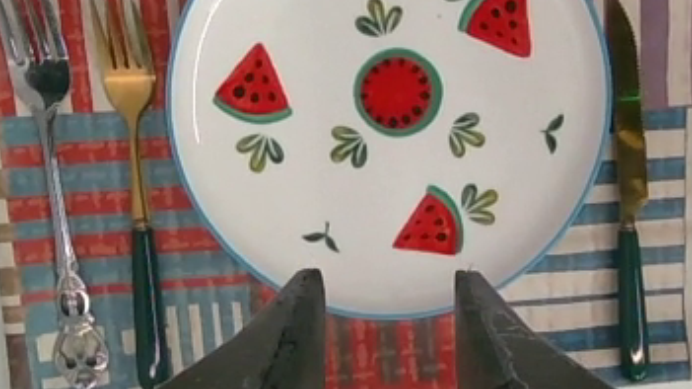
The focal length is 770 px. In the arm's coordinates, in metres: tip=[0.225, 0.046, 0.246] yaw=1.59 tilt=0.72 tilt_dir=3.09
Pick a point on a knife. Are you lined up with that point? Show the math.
Knife: pixel (623, 170)
Going straight down, the gripper lands at: (361, 156)
Offset right in the picture ≈ 0.132 m
Offset up in the picture ≈ -0.010 m
Picture right, in the arm's axes = (cos(yaw), sin(yaw)) = (cos(1.59), sin(1.59)) = (-0.019, 1.000)
Picture up, in the arm's axes = (-sin(yaw), cos(yaw)) = (-1.000, -0.019)
Move = offset right * picture right + offset up * picture up = 0.132 * (-0.019, 1.000) + (-0.010) * (-1.000, -0.019) = (0.007, 0.132) m
Target = tip + move = (0.225, 0.046) + (0.007, 0.132) = (0.232, 0.178) m
Length of the move = sqrt(0.007^2 + 0.132^2) = 0.132 m
Lined up (within 0.02 m)? 0.132 >= 0.02, so no
